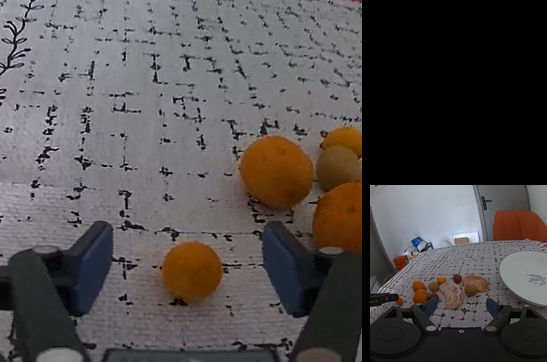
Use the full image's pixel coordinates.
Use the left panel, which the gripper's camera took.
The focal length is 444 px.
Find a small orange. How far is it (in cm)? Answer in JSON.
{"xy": [191, 271], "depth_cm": 17.2}
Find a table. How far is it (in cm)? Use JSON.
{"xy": [134, 62], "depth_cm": 32.0}
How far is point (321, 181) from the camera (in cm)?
24.9
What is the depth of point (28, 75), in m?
0.288
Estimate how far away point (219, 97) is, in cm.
29.8
